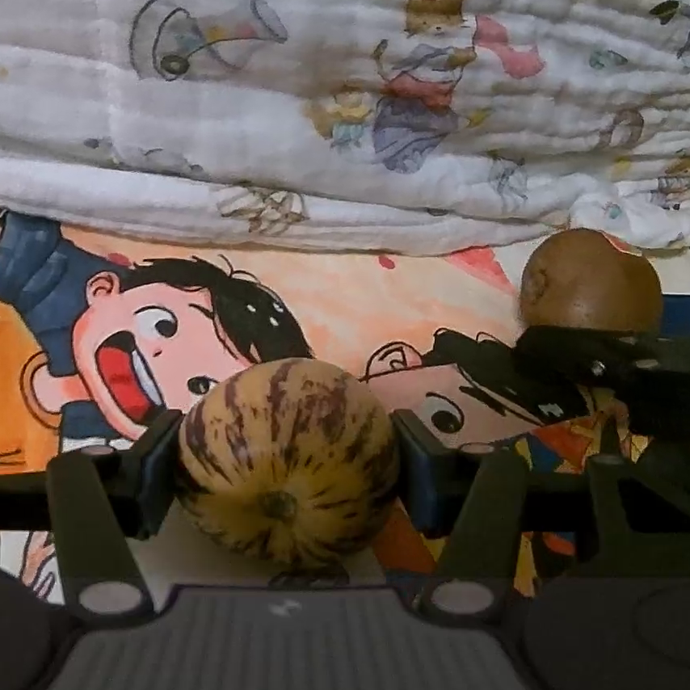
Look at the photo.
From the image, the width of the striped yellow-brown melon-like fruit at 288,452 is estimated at 4.6 cm.
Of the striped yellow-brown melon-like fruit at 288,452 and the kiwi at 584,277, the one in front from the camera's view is the striped yellow-brown melon-like fruit.
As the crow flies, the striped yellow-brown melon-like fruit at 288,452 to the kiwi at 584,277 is 13.9 cm.
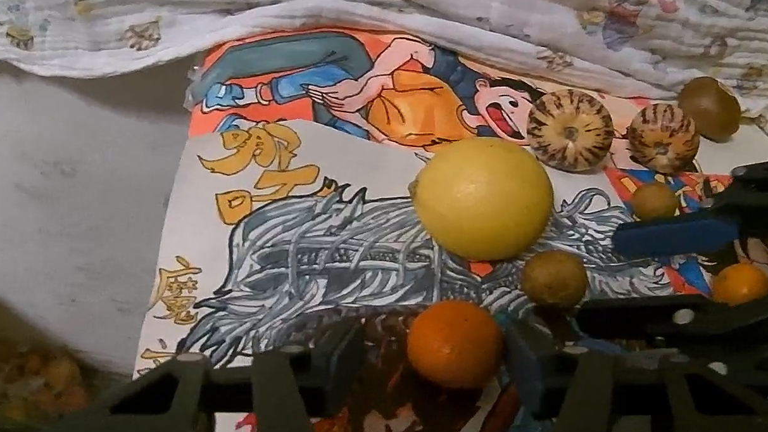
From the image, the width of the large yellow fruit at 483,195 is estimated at 5.7 cm.
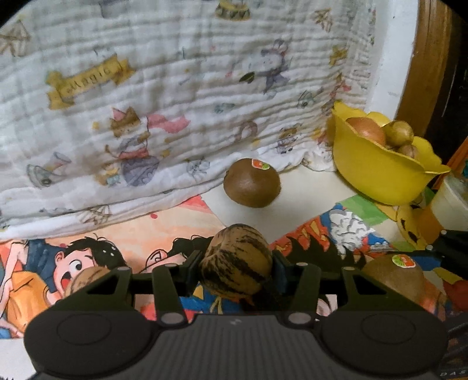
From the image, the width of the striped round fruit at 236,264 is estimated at 4.2 cm.
